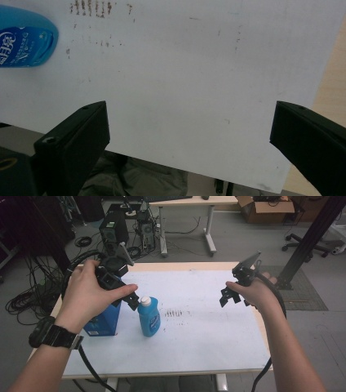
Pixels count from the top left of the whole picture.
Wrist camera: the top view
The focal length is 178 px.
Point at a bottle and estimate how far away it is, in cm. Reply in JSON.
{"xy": [25, 42], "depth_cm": 24.2}
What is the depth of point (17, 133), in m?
1.246
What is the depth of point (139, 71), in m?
0.276
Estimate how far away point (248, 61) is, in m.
0.244
